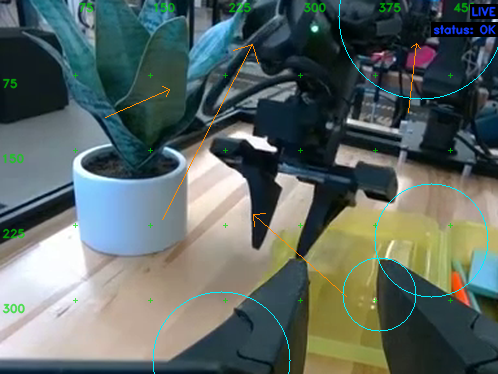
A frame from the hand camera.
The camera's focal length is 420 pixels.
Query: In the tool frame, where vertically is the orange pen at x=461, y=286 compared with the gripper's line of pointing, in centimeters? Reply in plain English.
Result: 14.0 centimetres down relative to the gripper axis.
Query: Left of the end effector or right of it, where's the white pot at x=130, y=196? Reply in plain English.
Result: Easy: left.
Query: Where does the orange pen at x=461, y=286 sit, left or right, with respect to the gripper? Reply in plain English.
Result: Right for the orange pen at x=461, y=286.
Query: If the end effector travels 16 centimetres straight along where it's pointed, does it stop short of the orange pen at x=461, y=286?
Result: Yes.
